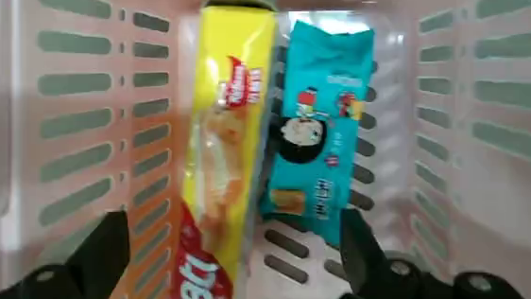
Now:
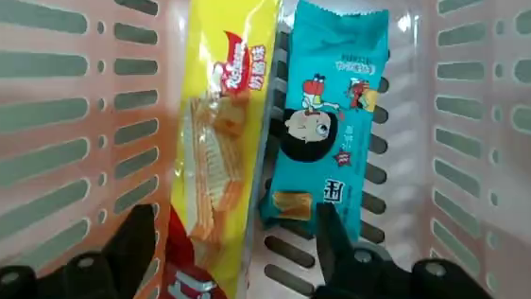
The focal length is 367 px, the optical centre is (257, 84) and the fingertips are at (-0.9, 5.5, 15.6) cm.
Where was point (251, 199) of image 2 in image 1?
[250, 195]
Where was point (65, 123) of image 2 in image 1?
[94, 130]
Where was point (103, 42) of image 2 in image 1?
[124, 59]
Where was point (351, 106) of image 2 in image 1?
[339, 115]
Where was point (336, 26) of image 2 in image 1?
[328, 43]
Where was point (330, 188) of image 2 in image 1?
[320, 187]
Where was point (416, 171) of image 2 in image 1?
[400, 172]
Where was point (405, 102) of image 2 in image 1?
[391, 110]
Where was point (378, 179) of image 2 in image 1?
[366, 179]
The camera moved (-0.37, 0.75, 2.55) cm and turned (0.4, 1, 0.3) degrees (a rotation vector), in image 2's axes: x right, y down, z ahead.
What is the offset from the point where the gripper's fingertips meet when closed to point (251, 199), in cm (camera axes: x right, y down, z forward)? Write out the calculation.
Same point in image 1: (250, 195)
Lens distortion: small
With the camera's turn undone = (250, 195) rotated by (-0.4, -1, -0.3) degrees = (244, 198)
Shift in x = 244 - 251 = -7 px, too small to triangulate
Depth by eye ≈ 13.8 cm
Right of the camera = (x - centre x) * depth / focal length = (251 - 257) * 13.8 / 367 = -0.2 cm
Down from the camera = (y - centre y) * depth / focal length = (199 - 84) * 13.8 / 367 = 4.3 cm
Offset = (right, down, depth) - fingertips = (-0.2, 4.3, 13.8) - (-0.9, 5.5, 15.6) = (0.7, -1.2, -1.8) cm
Between the fingers? maybe
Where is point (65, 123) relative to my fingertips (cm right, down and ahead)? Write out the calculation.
Same point in image 1: (94, 130)
Lens distortion: small
With the camera's turn undone = (94, 130) rotated by (-0.4, -1, -0.3) degrees = (86, 134)
Shift in x = 86 - 65 = 21 px
Pixels from centre = 86 - 257 = -171 px
Depth = (focal length * move right - pixels from centre * move ahead) / shift = (367 * (-0.37) - (-171) * 2.55) / 21 = (-135.79 - (-436.05)) / 21 = 300.26 / 21 = 14.3 cm
Right of the camera = (x - centre x) * depth / focal length = (65 - 257) * 14.3 / 367 = -7.5 cm
Down from the camera = (y - centre y) * depth / focal length = (123 - 84) * 14.3 / 367 = 1.5 cm
Offset = (right, down, depth) - fingertips = (-7.5, 1.5, 14.3) - (-0.9, 5.5, 15.6) = (-6.6, -4.0, -1.3) cm
Between the fingers? no
